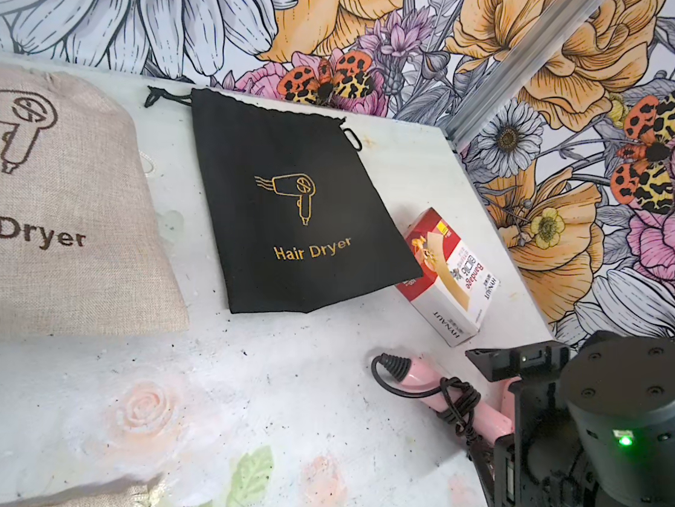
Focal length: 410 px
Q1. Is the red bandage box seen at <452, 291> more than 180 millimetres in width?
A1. nope

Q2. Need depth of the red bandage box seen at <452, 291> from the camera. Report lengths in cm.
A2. Looks like 48.4 centimetres.

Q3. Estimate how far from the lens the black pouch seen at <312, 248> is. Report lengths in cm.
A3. Roughly 44.3 centimetres from the viewpoint.

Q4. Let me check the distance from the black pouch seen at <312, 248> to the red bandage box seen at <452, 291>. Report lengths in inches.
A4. Around 6.8 inches, point to point.

